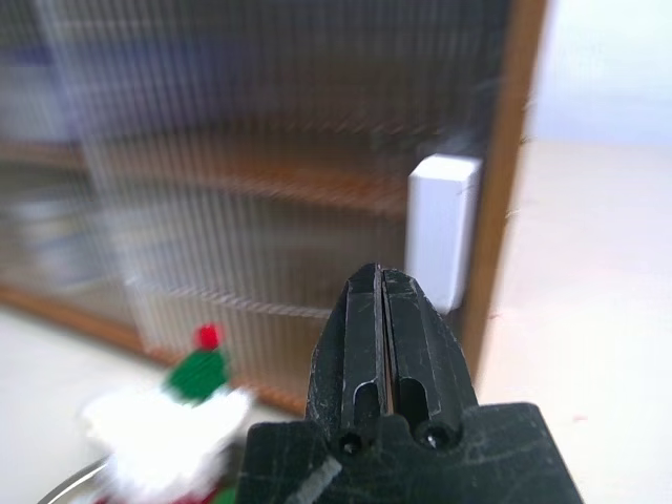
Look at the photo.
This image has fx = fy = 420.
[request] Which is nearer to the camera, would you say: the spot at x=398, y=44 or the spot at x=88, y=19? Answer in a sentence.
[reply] In this photo, of the spot at x=398, y=44 and the spot at x=88, y=19, the one closer to the camera is the spot at x=398, y=44.
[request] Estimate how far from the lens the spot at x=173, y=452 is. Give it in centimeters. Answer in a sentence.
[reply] The distance between the lens and the spot at x=173, y=452 is 14.7 centimeters.
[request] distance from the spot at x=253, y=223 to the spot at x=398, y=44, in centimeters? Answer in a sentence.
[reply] As the crow flies, the spot at x=253, y=223 to the spot at x=398, y=44 is 10.1 centimeters.
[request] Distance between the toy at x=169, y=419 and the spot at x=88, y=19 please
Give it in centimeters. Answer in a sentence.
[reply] The actual distance between the toy at x=169, y=419 and the spot at x=88, y=19 is close to 17.7 centimeters.
